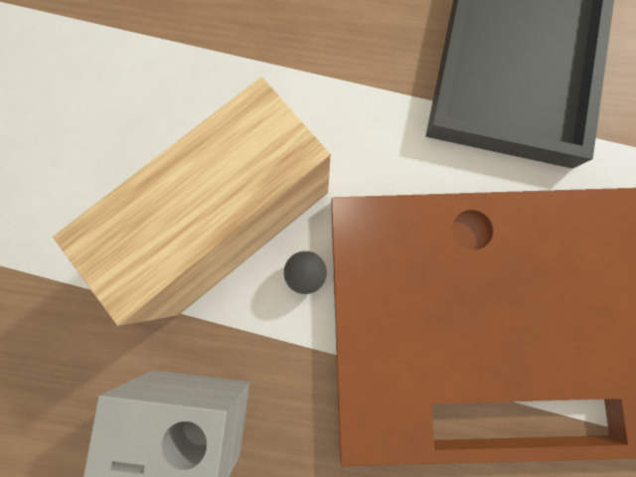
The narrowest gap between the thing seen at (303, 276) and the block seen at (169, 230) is 2.1 cm.
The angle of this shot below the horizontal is 82°.
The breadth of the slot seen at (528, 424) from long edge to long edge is 2.8 cm.
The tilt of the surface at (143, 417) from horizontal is 0°.
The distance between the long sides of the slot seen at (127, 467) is 0.4 cm.
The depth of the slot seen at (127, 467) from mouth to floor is 0.3 cm.
